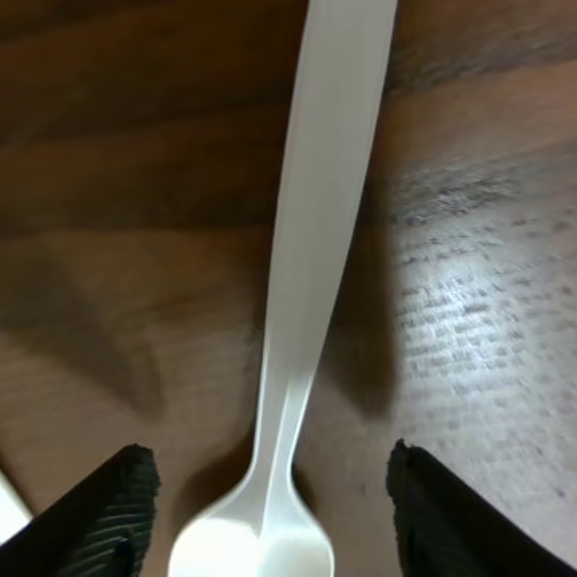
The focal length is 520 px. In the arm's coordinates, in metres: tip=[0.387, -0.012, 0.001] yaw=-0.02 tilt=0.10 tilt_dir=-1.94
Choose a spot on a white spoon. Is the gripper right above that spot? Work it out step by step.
White spoon: at (254, 537)
Going straight down, the gripper lands at: (263, 448)
Gap right in the picture ~ -0.002 m
Gap up in the picture ~ -0.026 m
Picture right, in the arm's axes = (cos(yaw), sin(yaw)) = (cos(-0.02), sin(-0.02)) = (1.000, -0.020)
Picture up, in the arm's axes = (-sin(yaw), cos(yaw)) = (0.020, 1.000)
Move = gap right * picture right + gap up * picture up = -0.002 * (1.000, -0.020) + (-0.026) * (0.020, 1.000) = (-0.003, -0.026) m
Goal = tip + move = (0.387, -0.012) + (-0.003, -0.026) = (0.384, -0.038) m
Length of the move = sqrt((-0.003)**2 + (-0.026)**2) = 0.026 m
Lined up (within 0.02 m)? 0.026 >= 0.02, so no
